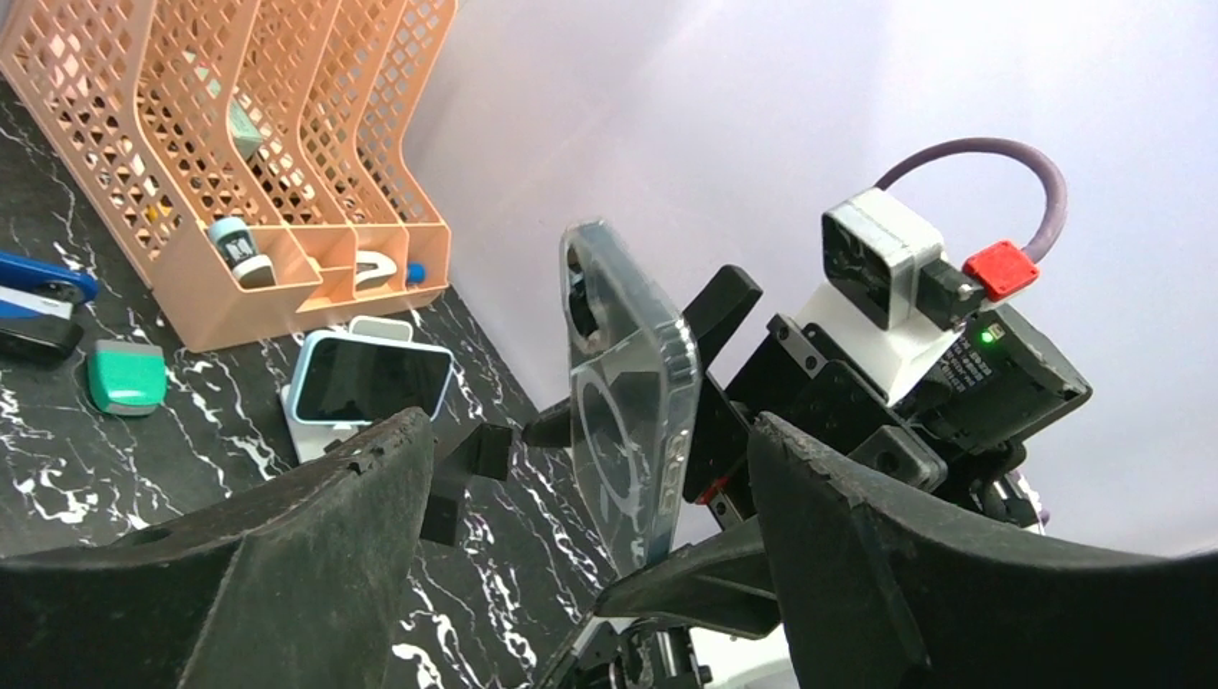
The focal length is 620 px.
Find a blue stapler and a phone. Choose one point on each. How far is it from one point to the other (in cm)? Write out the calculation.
Blue stapler: pixel (43, 287), depth ≈ 43.3 cm
Phone: pixel (365, 376), depth ≈ 51.5 cm
Difference in the image plane ≈ 20.9 cm
Depth difference = 51.5 − 43.3 = 8.2 cm
Total distance = √(difference in the image plane² + depth difference²) = √(20.9² + 8.2²) = 22.5 cm
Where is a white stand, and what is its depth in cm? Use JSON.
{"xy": [374, 326], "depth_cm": 51.9}
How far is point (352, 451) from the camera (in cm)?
11.2
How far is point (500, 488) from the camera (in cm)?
71.1
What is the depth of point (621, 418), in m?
0.198
